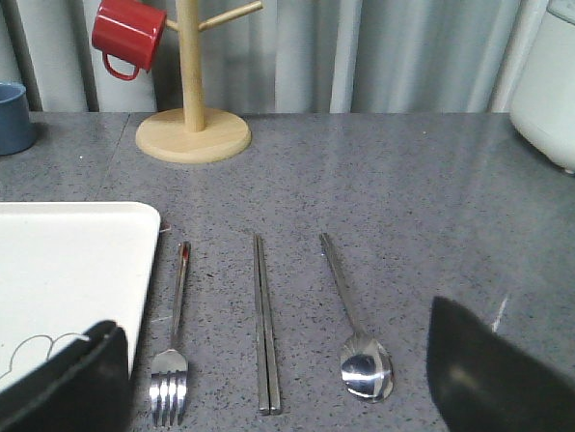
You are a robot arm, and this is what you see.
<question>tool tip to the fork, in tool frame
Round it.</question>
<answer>7 cm to the left, 14 cm down and 17 cm forward in the hand's frame.</answer>
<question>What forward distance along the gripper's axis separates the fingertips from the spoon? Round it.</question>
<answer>It's 19 cm.</answer>
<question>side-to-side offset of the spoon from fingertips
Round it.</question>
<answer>That's 6 cm to the right.</answer>
